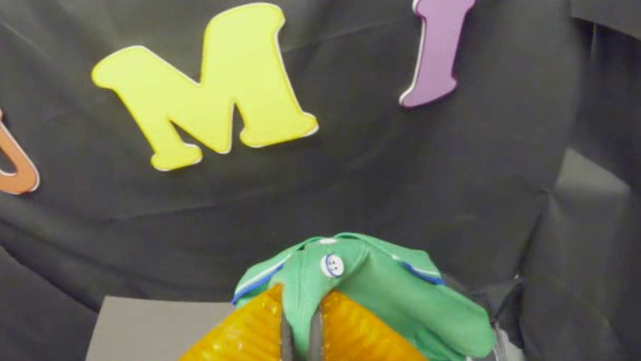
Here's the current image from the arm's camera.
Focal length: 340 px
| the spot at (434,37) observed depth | 52.0 centimetres |
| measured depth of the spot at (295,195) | 81.3 centimetres |
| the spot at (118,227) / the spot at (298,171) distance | 54.6 centimetres |
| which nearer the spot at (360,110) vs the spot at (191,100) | The spot at (191,100) |
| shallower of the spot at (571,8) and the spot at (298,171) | The spot at (571,8) |
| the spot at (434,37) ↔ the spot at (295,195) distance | 50.9 centimetres |
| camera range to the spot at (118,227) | 81.6 centimetres |
